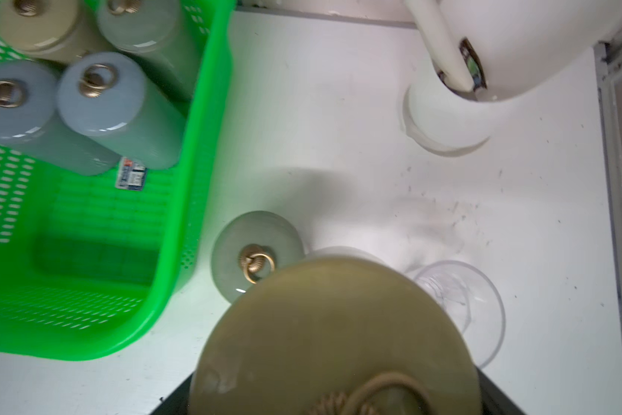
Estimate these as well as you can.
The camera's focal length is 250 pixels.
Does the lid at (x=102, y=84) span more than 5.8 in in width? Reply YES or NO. NO
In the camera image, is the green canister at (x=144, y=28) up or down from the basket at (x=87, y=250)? up
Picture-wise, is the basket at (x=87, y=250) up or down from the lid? down
